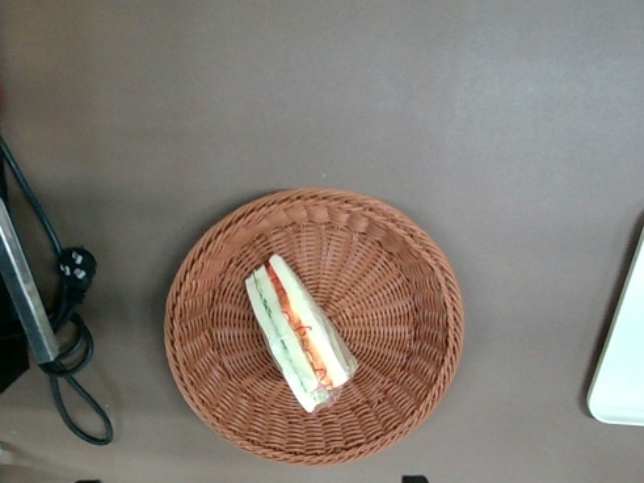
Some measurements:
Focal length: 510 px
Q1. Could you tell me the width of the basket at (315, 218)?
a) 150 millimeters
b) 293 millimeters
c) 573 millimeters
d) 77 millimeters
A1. b

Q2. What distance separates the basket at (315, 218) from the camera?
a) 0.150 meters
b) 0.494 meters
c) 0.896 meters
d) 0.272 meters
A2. b

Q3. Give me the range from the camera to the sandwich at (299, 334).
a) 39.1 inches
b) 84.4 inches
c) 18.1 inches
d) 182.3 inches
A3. c

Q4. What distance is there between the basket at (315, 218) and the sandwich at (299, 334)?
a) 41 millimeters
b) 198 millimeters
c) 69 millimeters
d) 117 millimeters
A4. d

